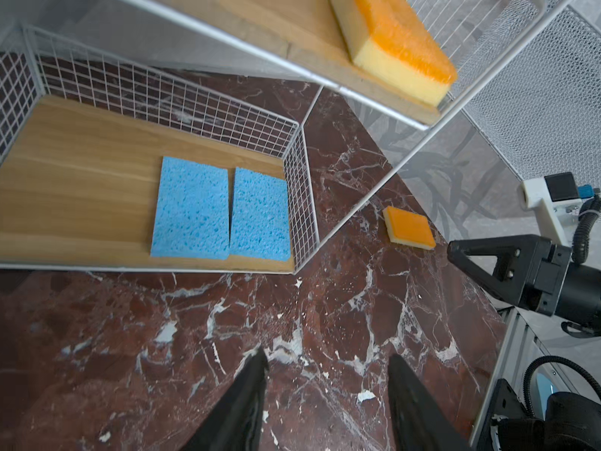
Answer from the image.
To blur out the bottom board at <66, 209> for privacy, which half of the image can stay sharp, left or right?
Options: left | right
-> right
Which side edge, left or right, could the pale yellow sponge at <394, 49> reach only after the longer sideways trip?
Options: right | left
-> left
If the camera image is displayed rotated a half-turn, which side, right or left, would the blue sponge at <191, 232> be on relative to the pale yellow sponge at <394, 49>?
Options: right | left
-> right
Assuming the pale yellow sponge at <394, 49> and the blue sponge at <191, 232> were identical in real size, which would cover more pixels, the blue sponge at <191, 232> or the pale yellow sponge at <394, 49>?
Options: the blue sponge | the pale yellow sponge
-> the pale yellow sponge
